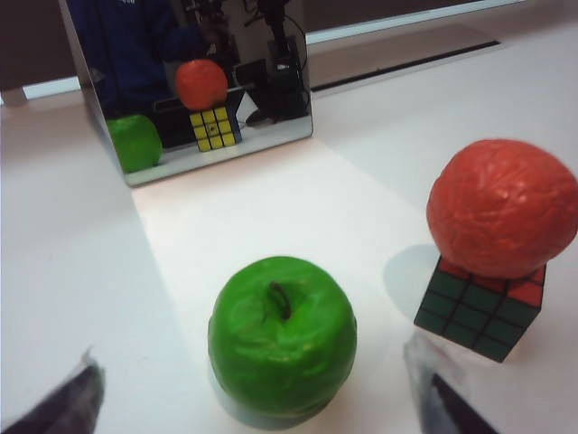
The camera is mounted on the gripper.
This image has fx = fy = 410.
Q: How far to go forward till I'm level with the red fruit?
1) 0.189 meters
2) 0.106 meters
A: 2
Q: What's the approach distance from the fingertips to the apple?
1) 0.152 meters
2) 0.077 meters
3) 0.039 meters
4) 0.020 meters
A: 2
Q: Find the left/right offset of the red fruit relative to the tips of the gripper.
1) left 0.105 meters
2) right 0.105 meters
A: 2
